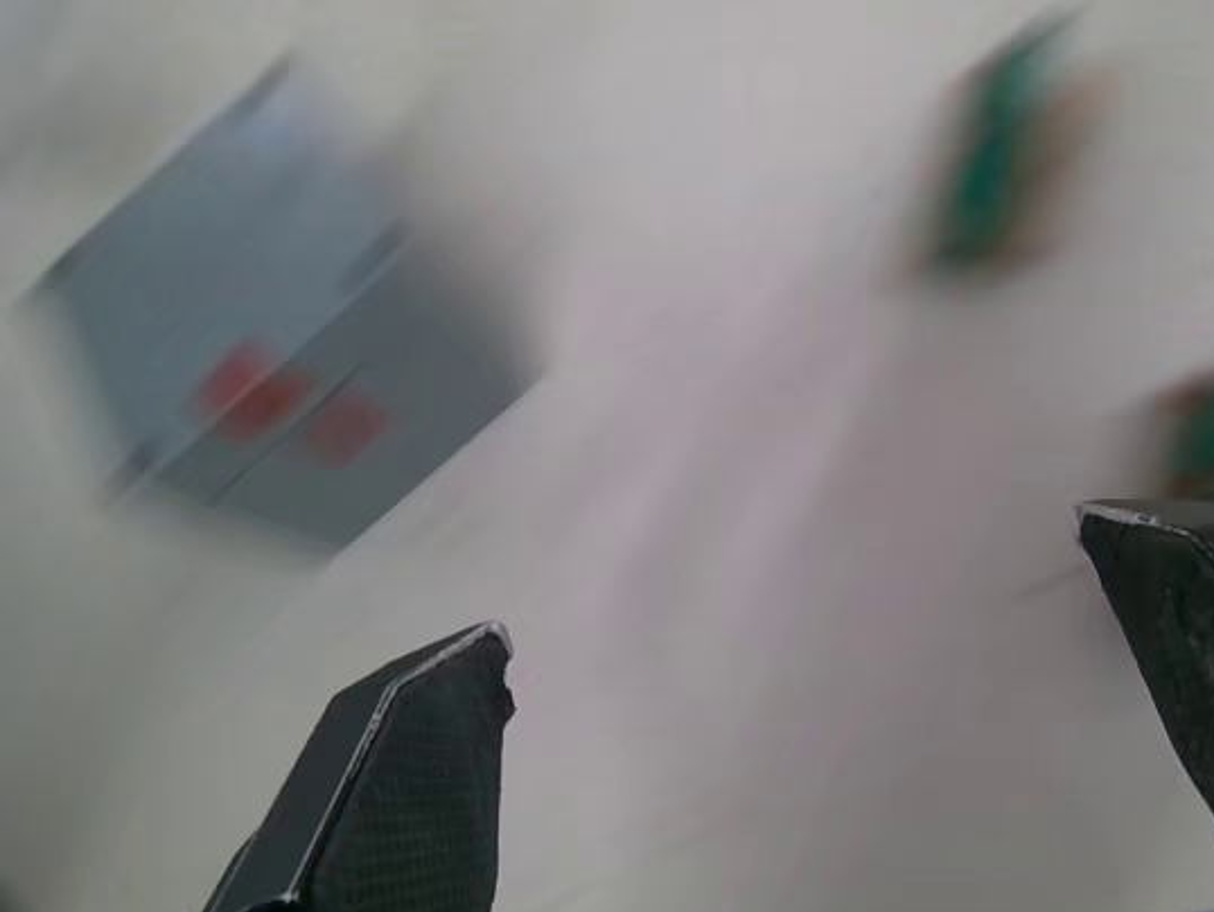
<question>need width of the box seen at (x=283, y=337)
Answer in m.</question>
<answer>0.069 meters</answer>
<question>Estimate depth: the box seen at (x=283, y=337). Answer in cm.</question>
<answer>16.2 centimeters</answer>
